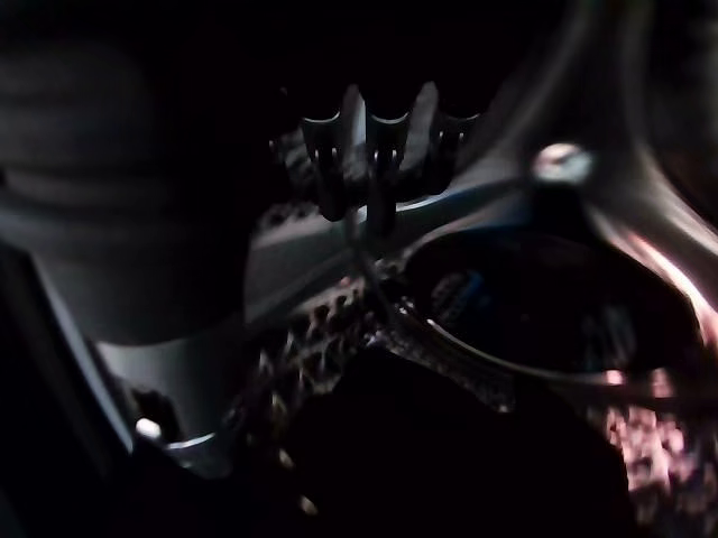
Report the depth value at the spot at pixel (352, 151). Depth: 10.4 cm.
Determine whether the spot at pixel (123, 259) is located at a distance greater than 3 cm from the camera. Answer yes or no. yes
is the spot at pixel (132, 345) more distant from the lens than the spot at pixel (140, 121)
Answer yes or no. yes
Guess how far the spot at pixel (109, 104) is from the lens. About 4.7 cm.
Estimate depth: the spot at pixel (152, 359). Somewhere near 7.2 cm.
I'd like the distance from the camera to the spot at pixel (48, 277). The camera is 6.2 cm from the spot at pixel (48, 277).
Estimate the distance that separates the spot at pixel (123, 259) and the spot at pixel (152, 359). Roughly 2.3 cm.
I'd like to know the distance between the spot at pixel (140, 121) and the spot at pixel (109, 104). I'd say 0.4 cm.
